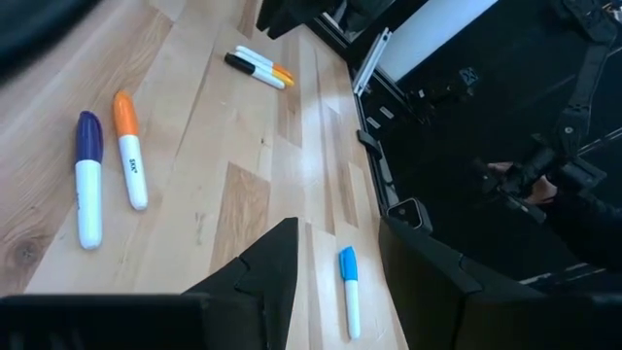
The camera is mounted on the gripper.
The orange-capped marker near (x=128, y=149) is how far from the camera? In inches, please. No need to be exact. Somewhere near 8 inches.
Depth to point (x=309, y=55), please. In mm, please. Its depth is about 553 millimeters.
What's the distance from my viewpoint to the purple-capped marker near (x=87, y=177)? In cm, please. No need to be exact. It's roughly 18 centimeters from the lens.
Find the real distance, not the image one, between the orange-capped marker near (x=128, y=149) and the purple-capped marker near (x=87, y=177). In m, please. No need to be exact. Approximately 0.03 meters.
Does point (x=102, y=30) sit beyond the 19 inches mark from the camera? Nope
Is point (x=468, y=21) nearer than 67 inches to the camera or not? Nope
